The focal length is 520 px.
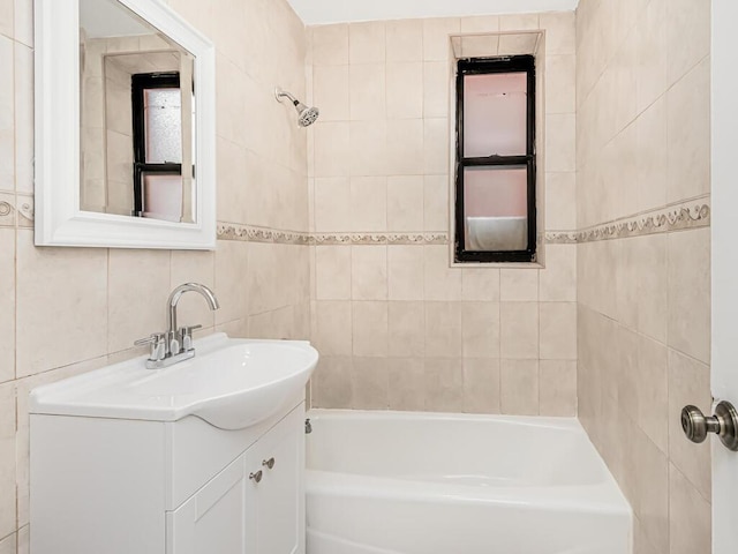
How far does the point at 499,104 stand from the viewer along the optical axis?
10.0 feet

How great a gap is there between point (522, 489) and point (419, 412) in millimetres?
989

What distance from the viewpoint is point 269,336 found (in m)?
2.35

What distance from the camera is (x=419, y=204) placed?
2.83 meters

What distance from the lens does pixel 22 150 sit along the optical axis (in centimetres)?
106

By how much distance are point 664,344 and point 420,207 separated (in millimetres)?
1573

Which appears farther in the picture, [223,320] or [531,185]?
[531,185]

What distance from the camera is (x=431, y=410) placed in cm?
287

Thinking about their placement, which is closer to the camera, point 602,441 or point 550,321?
point 602,441

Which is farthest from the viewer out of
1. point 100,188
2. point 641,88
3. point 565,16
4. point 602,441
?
point 565,16

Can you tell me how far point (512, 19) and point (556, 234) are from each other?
3.80 ft

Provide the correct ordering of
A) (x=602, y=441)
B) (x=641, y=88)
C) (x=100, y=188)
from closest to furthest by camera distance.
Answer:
(x=100, y=188)
(x=641, y=88)
(x=602, y=441)

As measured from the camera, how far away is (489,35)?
9.13 feet

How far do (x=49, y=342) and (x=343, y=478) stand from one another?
1.22 metres

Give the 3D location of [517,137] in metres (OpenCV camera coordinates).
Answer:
(0.87, -0.81, 3.03)

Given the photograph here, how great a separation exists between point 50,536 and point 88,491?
5.4 inches

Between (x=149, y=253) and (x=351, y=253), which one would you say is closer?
(x=149, y=253)

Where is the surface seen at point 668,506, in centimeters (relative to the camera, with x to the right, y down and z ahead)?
(85, 65, 148)

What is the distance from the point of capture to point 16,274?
104 centimetres

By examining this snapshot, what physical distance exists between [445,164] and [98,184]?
191 centimetres

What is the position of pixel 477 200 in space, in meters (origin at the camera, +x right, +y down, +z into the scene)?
(0.64, -0.45, 3.05)

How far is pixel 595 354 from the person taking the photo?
7.62 feet

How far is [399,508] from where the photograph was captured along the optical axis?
1.89m
